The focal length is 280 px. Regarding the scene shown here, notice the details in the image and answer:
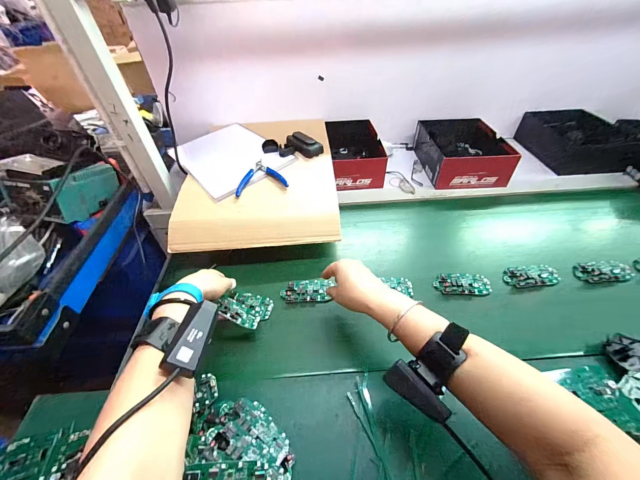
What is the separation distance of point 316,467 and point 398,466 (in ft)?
0.32

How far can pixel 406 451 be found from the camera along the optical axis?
348 mm

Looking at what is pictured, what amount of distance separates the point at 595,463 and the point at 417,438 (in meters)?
0.19

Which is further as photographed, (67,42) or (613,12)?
(613,12)

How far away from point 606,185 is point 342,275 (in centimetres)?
84.5

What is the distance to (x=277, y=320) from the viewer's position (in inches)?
19.22

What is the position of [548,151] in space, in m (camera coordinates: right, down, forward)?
(0.655, -0.253, 0.800)

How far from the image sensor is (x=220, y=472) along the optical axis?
291mm

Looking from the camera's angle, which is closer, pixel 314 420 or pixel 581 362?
pixel 314 420

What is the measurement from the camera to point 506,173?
2.225 feet

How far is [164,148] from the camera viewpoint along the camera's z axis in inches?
31.17

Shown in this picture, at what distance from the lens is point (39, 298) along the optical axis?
40.6 cm

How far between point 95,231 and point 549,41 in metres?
1.16

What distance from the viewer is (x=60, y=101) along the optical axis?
3.568 feet

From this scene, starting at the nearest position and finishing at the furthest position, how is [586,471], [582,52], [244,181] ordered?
[586,471] → [244,181] → [582,52]

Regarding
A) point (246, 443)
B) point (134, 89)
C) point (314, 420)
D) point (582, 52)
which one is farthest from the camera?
point (134, 89)

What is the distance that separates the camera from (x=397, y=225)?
65.5 cm

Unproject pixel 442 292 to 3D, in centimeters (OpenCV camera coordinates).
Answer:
(22.5, 9.7, 51.2)

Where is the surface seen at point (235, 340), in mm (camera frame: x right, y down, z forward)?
(-138, 164, 457)

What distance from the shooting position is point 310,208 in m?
0.57

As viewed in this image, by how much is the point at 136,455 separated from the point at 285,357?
10.51 inches

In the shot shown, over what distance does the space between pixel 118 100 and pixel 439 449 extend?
0.75 meters

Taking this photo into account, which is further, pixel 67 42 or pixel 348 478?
pixel 67 42
